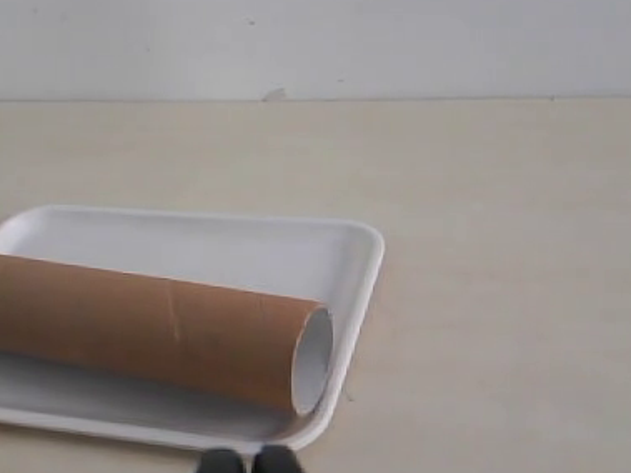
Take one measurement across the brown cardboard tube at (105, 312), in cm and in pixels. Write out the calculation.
Actual span ≈ 4.8 cm
Edge pixels: (94, 368), (114, 271)
Apparent span = √((114 − 94)² + (368 − 271)²) = 99 px
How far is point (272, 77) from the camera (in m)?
0.70
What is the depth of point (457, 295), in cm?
45.3
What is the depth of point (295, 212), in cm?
55.3
